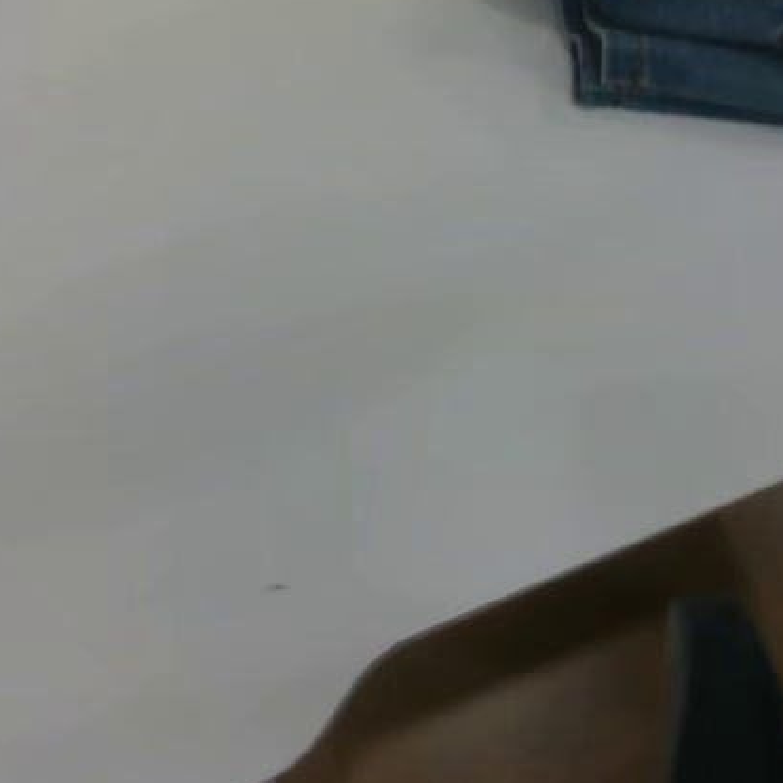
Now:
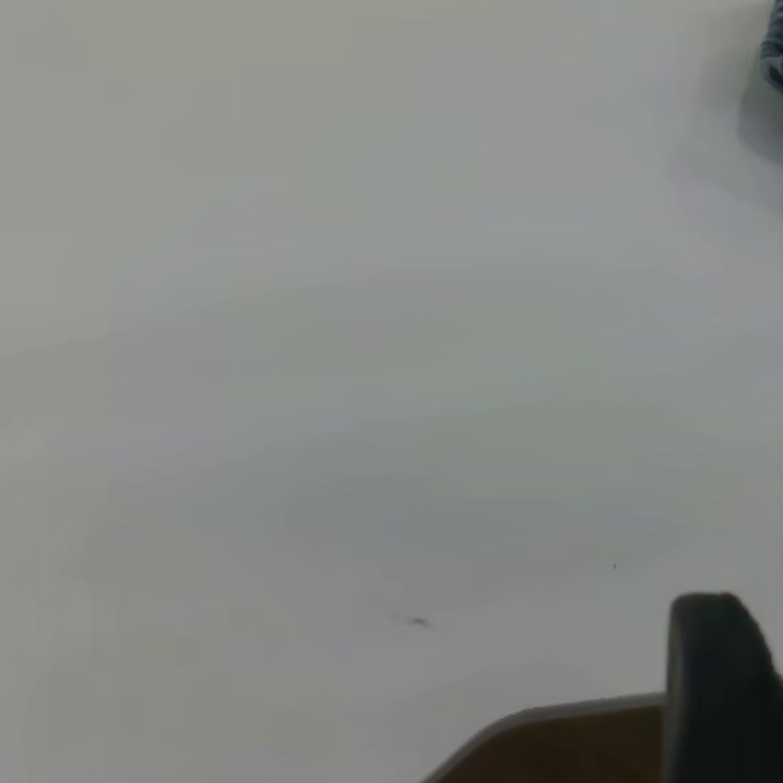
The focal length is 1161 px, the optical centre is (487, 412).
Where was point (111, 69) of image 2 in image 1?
out of view
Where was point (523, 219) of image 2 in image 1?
[278, 134]
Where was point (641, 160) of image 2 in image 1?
[383, 41]
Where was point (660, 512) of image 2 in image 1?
[483, 420]
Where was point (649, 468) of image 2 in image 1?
[463, 377]
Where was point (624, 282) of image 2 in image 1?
[397, 183]
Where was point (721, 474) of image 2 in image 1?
[532, 366]
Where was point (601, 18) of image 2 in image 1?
out of view
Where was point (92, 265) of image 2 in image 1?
out of view
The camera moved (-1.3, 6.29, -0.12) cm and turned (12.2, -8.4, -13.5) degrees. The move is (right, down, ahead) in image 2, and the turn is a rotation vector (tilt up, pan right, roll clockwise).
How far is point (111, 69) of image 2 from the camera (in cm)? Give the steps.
Match in image 1: out of view, so can't triangulate
Depth: about 53.9 cm
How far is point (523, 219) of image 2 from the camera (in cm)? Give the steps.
Match in image 1: (278, 134)
Lens distortion: small
Corrected for the turn = (278, 134) rotated by (-12.2, 8.4, 13.5) degrees = (492, 367)
Disparity in y = 367 - 219 = 148 px
Pixels from centre = 367 - 412 = -45 px
Depth = (focal length * move down - pixels from centre * move ahead) / disparity = (1161 * 6.29 - (-45) * (-0.12)) / 148 = (7302.69 - 5.4) / 148 = 7297.29 / 148 = 49.3 cm
